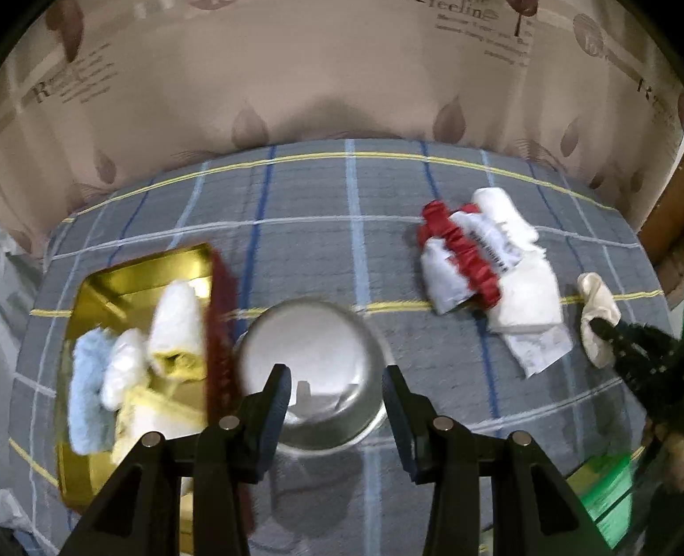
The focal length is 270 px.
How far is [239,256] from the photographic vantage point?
0.255 metres

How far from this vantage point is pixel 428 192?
311mm

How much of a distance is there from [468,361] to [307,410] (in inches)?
5.35

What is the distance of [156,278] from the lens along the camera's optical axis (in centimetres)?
22.4

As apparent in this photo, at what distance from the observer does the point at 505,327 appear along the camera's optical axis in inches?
7.72

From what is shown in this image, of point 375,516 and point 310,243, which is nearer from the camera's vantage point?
point 375,516

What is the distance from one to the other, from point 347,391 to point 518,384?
155mm

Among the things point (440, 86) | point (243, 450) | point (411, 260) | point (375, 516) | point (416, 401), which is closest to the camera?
point (243, 450)

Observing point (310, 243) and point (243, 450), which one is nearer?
point (243, 450)

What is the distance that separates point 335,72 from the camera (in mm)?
265

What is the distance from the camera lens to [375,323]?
0.219 m

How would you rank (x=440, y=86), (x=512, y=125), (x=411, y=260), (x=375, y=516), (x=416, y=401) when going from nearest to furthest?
(x=416, y=401)
(x=375, y=516)
(x=411, y=260)
(x=440, y=86)
(x=512, y=125)

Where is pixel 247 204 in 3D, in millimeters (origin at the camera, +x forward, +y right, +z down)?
(296, -110, -88)

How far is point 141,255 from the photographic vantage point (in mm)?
259

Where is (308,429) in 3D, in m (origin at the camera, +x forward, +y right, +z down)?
(0.144, -0.020, 0.091)

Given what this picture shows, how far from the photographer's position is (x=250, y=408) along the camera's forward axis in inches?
3.17

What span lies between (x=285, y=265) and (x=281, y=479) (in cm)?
18.4

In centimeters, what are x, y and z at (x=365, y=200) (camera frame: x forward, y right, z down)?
(29.9, 2.7, -8.9)

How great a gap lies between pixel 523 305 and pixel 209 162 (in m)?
0.426

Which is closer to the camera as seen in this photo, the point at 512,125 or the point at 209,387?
the point at 209,387

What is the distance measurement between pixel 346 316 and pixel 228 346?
0.303 feet

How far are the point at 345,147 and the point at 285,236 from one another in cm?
16.3

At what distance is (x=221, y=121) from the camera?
29.5 cm
